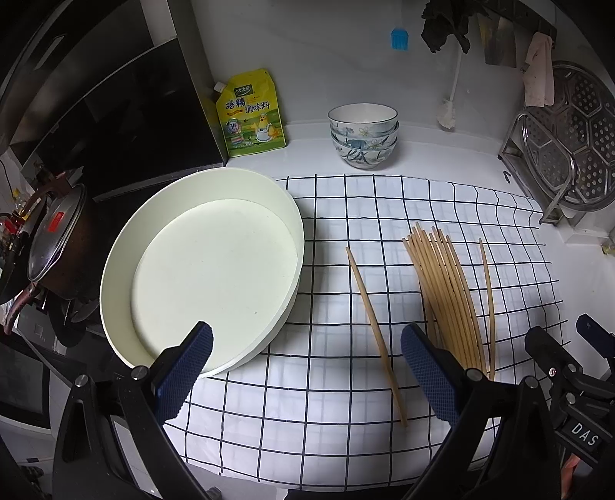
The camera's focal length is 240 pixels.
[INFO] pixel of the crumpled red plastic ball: not visible
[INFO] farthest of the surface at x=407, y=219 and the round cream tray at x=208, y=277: the surface at x=407, y=219
